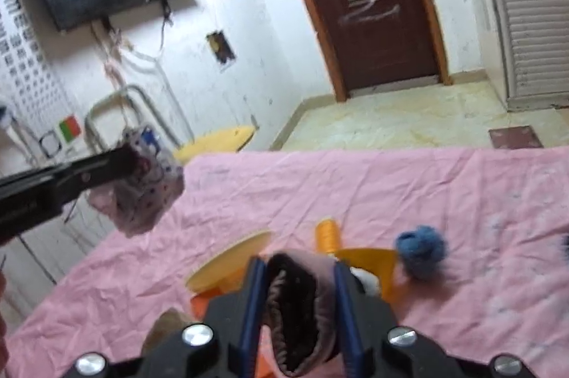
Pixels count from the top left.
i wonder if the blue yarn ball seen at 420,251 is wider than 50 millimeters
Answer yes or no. no
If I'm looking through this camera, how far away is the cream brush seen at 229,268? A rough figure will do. 228 millimeters
